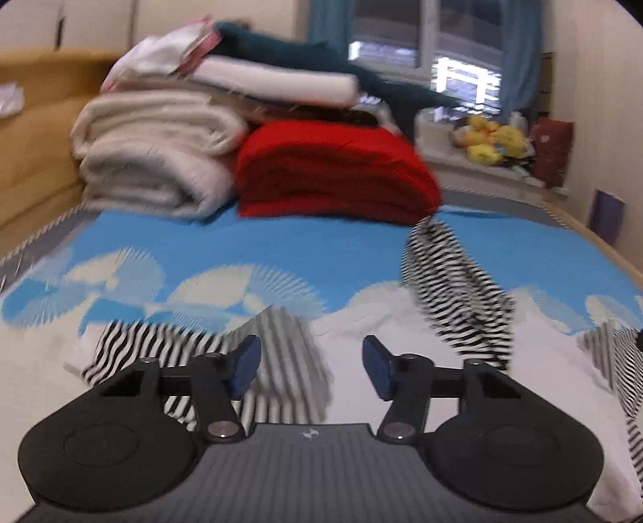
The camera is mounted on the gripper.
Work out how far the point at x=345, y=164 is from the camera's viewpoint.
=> Approx. 71.6 cm.
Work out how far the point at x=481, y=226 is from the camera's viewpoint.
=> Approx. 87.4 cm.
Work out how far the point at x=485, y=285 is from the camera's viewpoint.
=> Approx. 49.2 cm.
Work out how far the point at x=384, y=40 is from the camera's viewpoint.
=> Approx. 164.8 cm.
